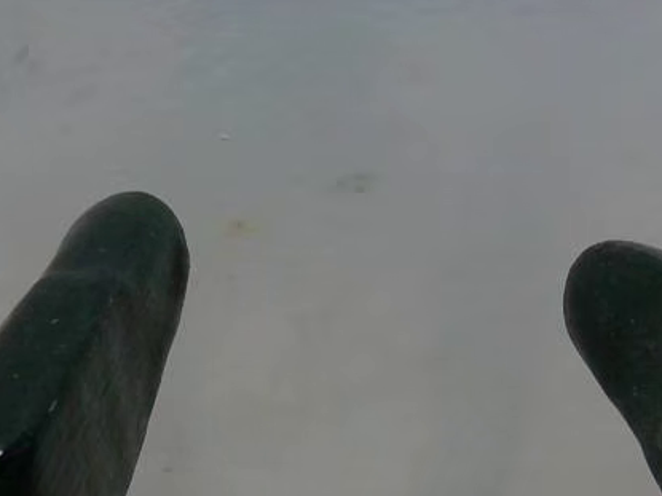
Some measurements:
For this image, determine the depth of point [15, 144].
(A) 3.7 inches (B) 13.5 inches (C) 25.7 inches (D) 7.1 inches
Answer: (B)
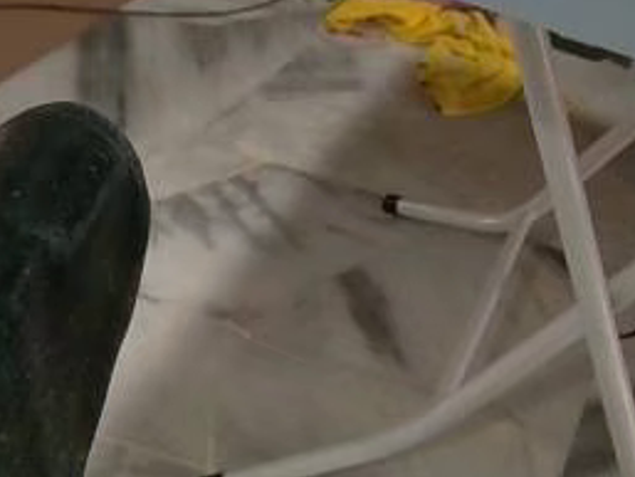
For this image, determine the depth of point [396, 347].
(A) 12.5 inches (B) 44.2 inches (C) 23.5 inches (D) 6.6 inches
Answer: (B)
